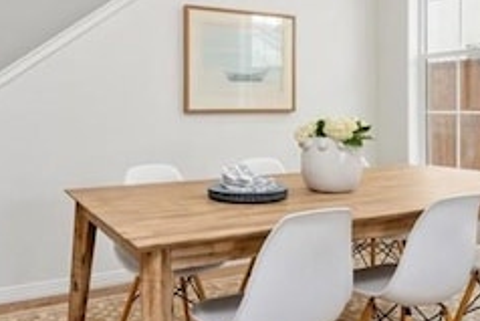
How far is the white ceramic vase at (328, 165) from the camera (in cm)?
229.1
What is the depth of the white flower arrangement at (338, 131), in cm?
228.5
